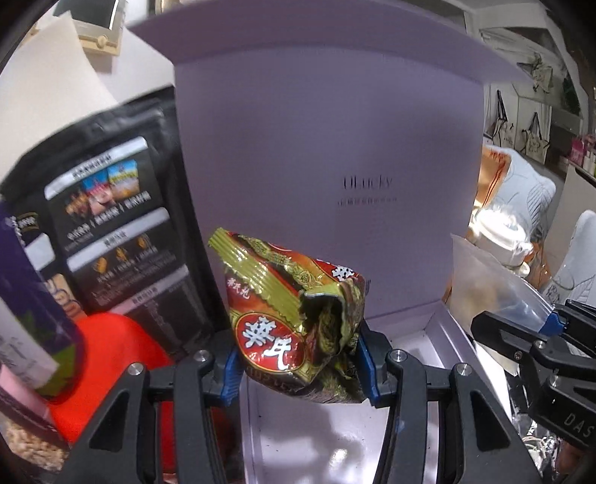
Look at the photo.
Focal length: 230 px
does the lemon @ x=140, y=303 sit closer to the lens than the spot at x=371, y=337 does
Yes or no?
I can't tell, because I don't see any lemon.
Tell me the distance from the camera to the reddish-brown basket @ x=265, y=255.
I can't tell, because I don't see any reddish-brown basket.
